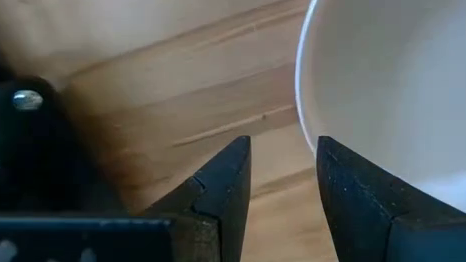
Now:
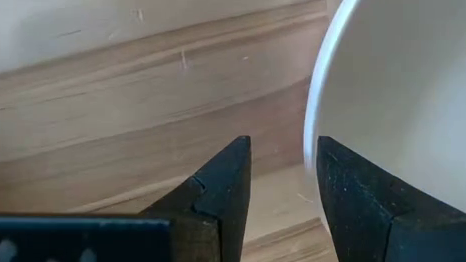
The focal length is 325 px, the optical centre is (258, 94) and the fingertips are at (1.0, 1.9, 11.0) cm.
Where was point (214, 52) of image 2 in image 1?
[274, 24]
